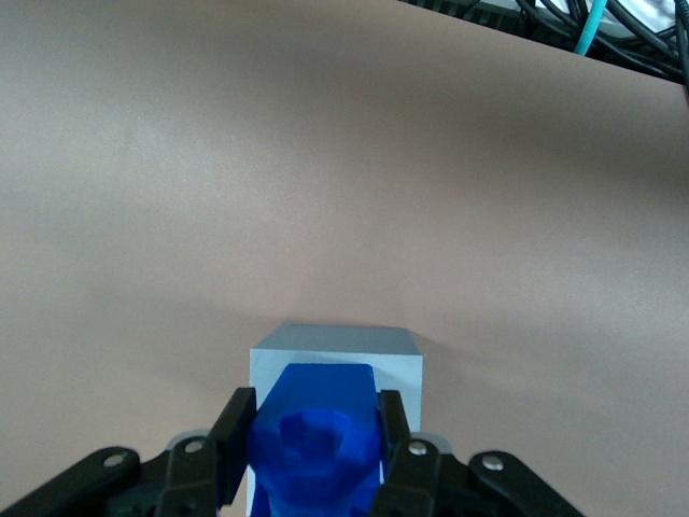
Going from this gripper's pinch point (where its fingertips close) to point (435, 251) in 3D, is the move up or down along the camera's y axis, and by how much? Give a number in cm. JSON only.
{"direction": "up", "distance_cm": 5.9}

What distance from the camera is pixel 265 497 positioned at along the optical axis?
12.6cm

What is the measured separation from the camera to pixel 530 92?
28.3 cm

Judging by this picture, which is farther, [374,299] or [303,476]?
[374,299]

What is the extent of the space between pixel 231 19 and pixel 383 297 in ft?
0.727

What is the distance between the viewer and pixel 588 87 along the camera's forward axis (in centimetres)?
28.1

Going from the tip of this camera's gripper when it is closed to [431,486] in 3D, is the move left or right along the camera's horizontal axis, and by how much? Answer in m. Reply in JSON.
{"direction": "right", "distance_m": 0.027}

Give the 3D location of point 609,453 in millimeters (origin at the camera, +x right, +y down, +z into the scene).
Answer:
(184, 138, 290)

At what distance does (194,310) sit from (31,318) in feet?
0.399

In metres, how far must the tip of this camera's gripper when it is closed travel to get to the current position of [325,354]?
0.061

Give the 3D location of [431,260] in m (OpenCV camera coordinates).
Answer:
(0.057, 0.001, 0.289)

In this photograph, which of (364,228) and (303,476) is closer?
(303,476)

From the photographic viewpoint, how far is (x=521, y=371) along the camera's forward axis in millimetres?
290

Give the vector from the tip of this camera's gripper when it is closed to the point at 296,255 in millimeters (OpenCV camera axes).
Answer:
(-27, -56, 137)

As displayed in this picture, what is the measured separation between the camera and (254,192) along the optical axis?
0.956 feet

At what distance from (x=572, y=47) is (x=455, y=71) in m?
0.090

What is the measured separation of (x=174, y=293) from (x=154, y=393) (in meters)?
0.075

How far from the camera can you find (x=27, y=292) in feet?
0.983

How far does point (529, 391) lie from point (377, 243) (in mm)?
149

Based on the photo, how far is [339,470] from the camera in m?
0.125

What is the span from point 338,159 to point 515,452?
0.241 metres

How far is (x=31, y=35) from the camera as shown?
0.961 feet

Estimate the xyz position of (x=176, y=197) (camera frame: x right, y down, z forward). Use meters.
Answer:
(-0.123, -0.044, 0.293)

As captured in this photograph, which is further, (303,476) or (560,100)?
(560,100)

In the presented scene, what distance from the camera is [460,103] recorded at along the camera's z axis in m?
0.285
